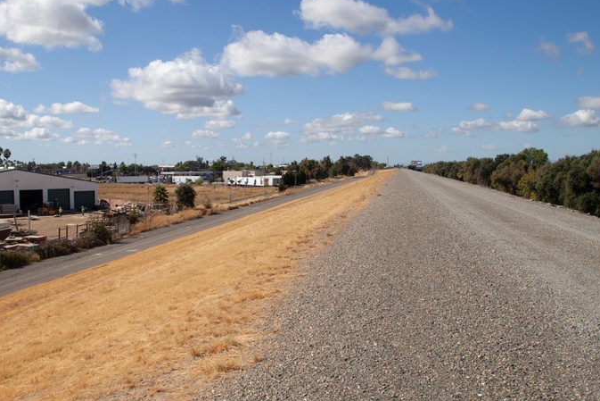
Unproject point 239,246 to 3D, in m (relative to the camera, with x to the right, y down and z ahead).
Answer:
(-2.97, 2.23, 23.05)

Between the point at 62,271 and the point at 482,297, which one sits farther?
the point at 62,271

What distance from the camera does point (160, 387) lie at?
677 cm

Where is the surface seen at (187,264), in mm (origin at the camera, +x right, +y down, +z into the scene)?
(-4996, 2863, 20770)

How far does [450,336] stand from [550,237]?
13623 millimetres

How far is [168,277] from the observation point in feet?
60.2

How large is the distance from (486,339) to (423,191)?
137ft

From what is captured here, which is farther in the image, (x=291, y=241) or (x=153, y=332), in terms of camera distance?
(x=291, y=241)

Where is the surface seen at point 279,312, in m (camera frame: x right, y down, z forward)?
(-0.44, 2.32, 9.85)

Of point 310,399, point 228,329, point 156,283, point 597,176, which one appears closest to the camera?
point 310,399

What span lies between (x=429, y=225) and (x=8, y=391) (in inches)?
681

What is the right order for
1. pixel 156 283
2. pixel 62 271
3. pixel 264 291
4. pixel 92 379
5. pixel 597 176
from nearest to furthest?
pixel 92 379 < pixel 264 291 < pixel 156 283 < pixel 62 271 < pixel 597 176

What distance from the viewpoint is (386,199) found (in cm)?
3676

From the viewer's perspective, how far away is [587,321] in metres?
9.07

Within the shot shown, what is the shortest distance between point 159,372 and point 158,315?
427 cm

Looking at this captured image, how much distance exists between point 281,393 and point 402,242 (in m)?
11.4

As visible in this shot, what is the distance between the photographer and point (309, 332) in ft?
27.9

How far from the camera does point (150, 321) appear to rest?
36.0 feet

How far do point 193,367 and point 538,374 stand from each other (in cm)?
492

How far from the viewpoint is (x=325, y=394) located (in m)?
6.18

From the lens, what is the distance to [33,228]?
47.7 metres

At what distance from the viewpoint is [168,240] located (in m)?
36.7
